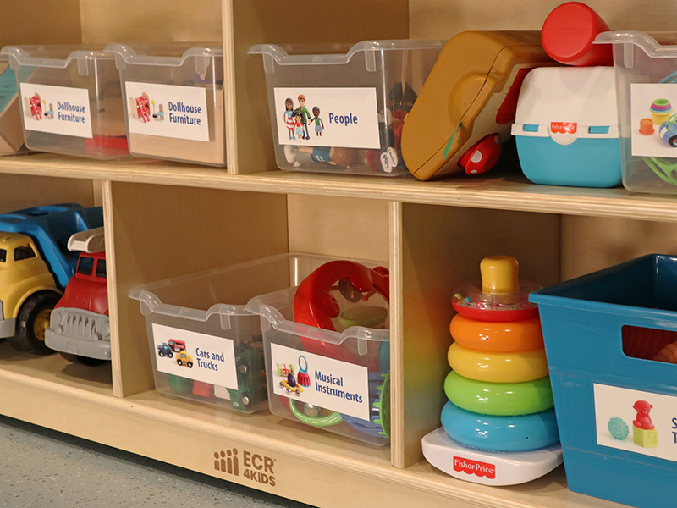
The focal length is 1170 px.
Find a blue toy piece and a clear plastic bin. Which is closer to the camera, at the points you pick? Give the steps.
Blue toy piece: pixel (500, 429), depth ≈ 119.8 cm
Clear plastic bin: pixel (216, 328), depth ≈ 140.4 cm
Depths: 119.8 < 140.4
Answer: blue toy piece
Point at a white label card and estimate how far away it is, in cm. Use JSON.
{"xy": [327, 117], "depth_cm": 125.9}
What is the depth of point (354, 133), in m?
1.244
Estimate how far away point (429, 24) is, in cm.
146.8
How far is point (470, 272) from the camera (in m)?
1.311
